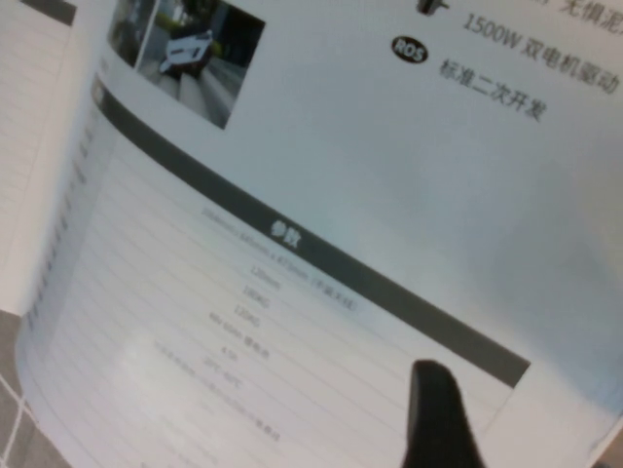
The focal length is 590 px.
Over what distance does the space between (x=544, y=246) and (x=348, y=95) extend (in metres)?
0.06

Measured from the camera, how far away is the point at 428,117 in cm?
13.2

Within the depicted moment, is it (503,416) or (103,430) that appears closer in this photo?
(503,416)

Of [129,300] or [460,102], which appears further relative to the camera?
[129,300]

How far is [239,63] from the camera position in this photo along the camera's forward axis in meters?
0.16

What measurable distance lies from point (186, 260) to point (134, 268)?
22 millimetres

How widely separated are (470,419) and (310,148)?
2.94 inches

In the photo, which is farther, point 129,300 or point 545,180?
point 129,300

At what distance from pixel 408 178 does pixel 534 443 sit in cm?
6.4

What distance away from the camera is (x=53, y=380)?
214mm

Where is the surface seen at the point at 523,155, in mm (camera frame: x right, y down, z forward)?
(44, -19, 123)

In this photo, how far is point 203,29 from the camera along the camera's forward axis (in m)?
0.16

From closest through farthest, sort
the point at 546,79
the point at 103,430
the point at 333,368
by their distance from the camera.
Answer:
the point at 546,79, the point at 333,368, the point at 103,430

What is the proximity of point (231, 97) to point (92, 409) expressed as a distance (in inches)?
4.65

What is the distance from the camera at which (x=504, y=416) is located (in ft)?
0.43

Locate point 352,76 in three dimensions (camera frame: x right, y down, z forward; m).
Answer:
(0.010, -0.040, 0.140)

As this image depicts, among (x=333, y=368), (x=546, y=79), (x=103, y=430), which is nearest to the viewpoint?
(x=546, y=79)

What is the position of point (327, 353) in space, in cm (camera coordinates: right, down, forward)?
(0.5, 2.7, 15.2)

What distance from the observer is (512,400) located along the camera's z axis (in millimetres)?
129

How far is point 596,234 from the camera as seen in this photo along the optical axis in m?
0.12

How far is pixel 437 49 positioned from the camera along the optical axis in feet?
0.42

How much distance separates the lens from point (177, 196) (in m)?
0.17
